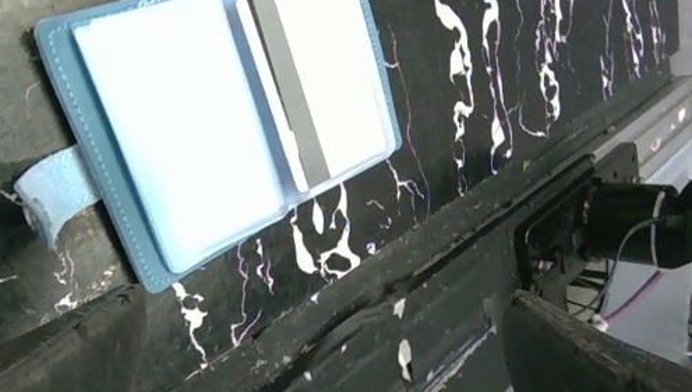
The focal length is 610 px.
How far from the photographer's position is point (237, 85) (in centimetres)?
24.3

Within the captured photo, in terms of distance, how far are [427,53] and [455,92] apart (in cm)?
3.4

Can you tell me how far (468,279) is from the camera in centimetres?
39.6

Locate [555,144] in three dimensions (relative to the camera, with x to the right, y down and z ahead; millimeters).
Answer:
(159, -39, 462)

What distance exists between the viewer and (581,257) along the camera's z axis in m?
0.484

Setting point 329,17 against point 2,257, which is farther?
point 329,17

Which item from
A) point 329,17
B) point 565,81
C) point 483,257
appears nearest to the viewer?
point 329,17

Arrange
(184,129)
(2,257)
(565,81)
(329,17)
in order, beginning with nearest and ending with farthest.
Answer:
1. (2,257)
2. (184,129)
3. (329,17)
4. (565,81)

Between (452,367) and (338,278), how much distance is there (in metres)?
0.122

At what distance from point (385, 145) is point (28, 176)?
0.538ft

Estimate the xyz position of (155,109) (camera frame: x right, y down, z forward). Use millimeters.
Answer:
(-70, -31, 221)

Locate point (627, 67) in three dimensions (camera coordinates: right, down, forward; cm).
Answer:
(24.8, -11.3, 54.4)

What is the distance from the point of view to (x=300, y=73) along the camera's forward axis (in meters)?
0.263

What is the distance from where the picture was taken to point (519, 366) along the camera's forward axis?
137 mm

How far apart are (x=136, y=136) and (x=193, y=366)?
0.101 metres

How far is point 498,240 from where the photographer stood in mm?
421

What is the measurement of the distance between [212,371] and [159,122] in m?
0.112

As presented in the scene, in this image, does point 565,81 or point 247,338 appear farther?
point 565,81

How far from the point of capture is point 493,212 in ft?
1.352

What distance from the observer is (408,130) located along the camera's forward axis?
0.340 meters

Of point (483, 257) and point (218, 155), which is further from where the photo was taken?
point (483, 257)

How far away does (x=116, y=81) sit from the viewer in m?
0.211

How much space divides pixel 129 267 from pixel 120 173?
0.038 m
